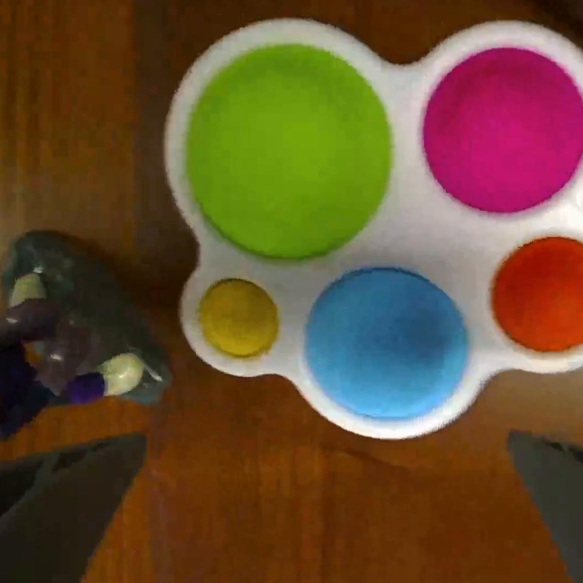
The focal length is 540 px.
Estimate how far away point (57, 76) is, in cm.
16.6
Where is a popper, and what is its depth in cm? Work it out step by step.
Position in the image: (395, 225)
Edges: (382, 59), (420, 435)
Size in pixels = sqrt((420 - 382)^2 + (435 - 59)^2) = 378 px
Real size: about 11.1 cm
Distance from the camera = focal length * real size / size in pixels = 540 * 11.1 / 378 = 15.9 cm
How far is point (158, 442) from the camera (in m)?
0.19
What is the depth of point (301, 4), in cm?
14.8
